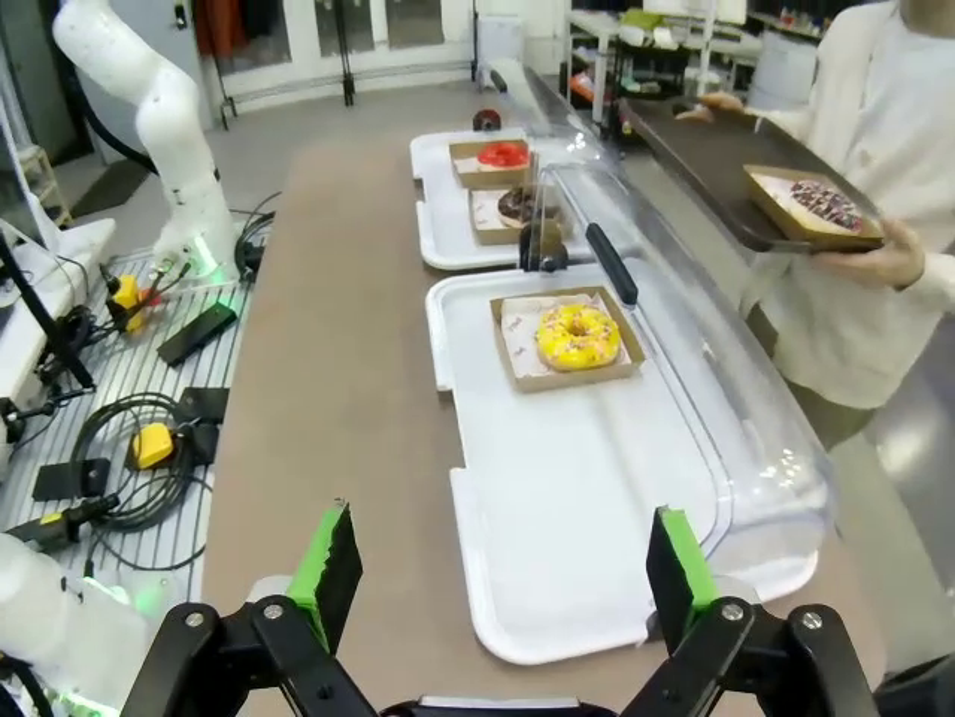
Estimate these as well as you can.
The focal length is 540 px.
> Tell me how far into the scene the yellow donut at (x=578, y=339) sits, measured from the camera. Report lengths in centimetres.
Depth: 57.0 cm.
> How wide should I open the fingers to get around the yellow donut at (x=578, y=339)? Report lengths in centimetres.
Something like 9.2 cm.
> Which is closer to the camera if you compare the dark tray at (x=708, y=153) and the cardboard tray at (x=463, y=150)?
The dark tray is in front.
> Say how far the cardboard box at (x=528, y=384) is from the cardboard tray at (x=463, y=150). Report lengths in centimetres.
I'd say 58.3 cm.
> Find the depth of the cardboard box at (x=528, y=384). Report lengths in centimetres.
55.8 cm.
